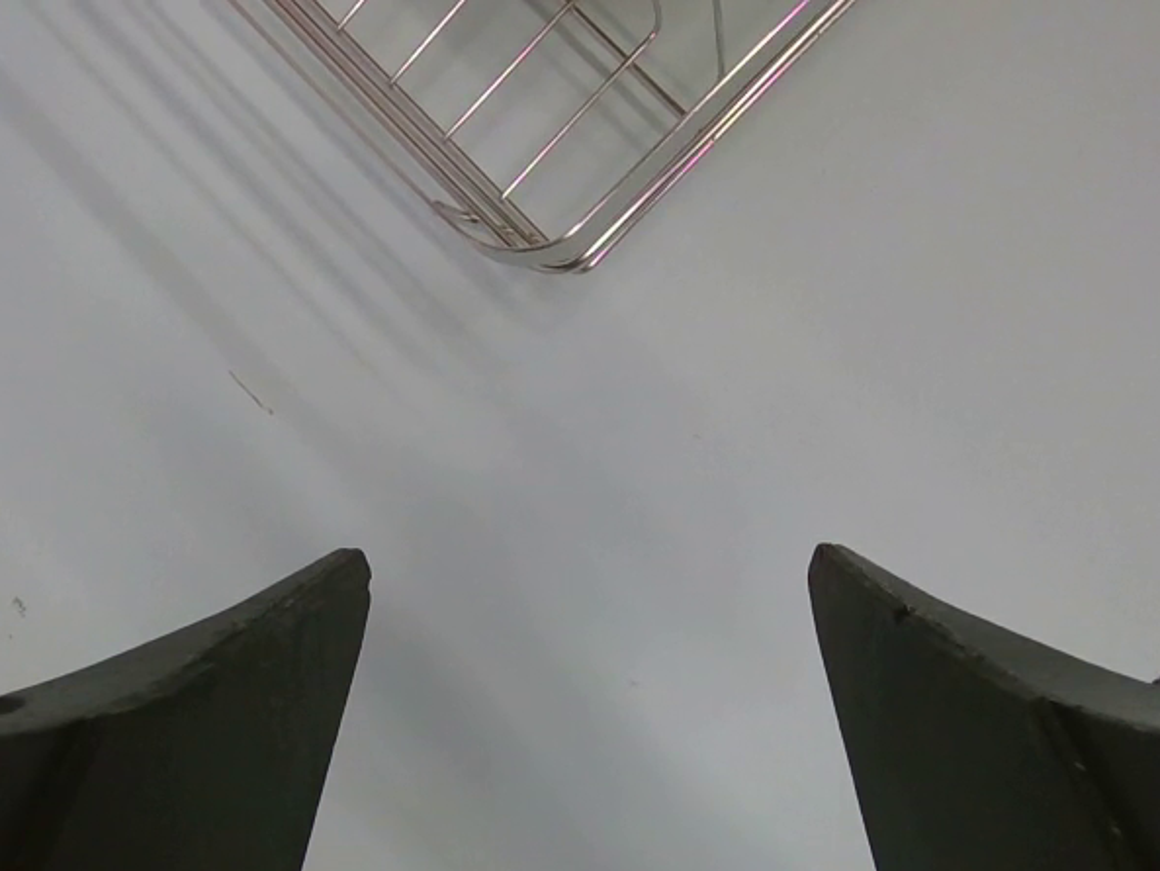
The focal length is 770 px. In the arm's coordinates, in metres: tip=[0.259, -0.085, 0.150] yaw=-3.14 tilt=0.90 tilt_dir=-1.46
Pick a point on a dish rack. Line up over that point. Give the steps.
Dish rack: at (535, 118)
Where the gripper would land: (645, 526)
Gap right in the picture ≈ -0.042 m
Gap up in the picture ≈ 0.160 m
Picture right, in the arm's axes = (cos(yaw), sin(yaw)) = (cos(-3.14), sin(-3.14)) = (-1.000, -0.002)
Picture up, in the arm's axes = (-sin(yaw), cos(yaw)) = (0.002, -1.000)
Move = gap right × picture right + gap up × picture up = -0.042 × (-1.000, -0.002) + 0.160 × (0.002, -1.000) = (0.042, -0.160) m
Target = tip + move = (0.259, -0.085) + (0.042, -0.160) = (0.301, -0.245) m
Distance to move = √(0.042² + (-0.160)²) = 0.165 m
Lined up to begin with (within 0.02 m)? 0.165 ≥ 0.02, so no
